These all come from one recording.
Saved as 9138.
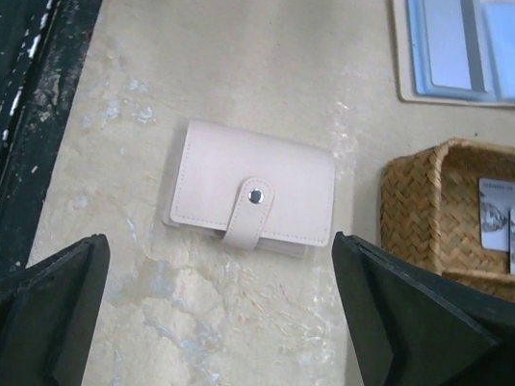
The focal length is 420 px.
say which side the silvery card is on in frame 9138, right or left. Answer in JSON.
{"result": "right"}

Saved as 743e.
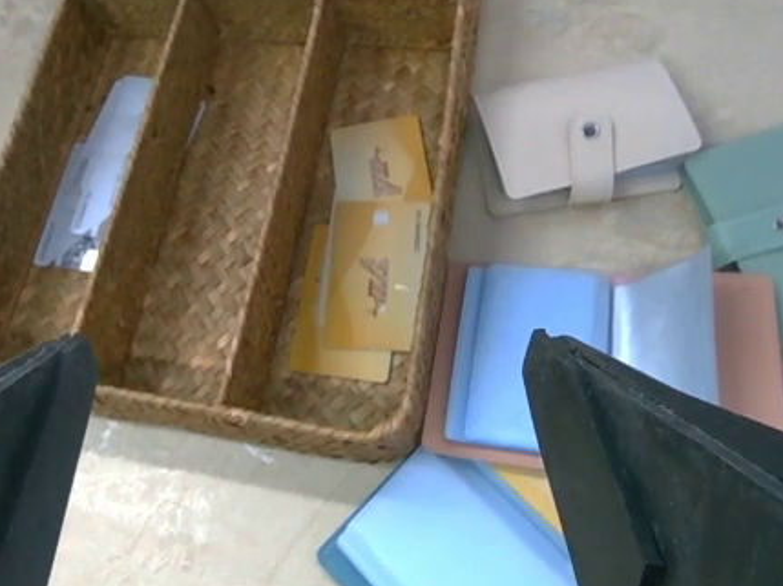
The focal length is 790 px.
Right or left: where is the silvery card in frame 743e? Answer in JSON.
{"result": "left"}

